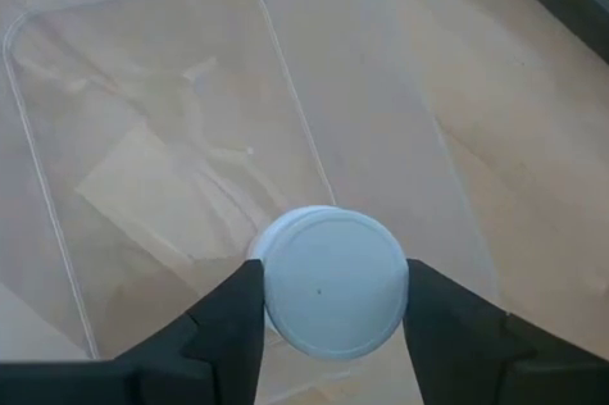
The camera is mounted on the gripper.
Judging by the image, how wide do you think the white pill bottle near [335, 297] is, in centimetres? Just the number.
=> 3.5
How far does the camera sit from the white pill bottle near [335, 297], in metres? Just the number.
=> 0.095
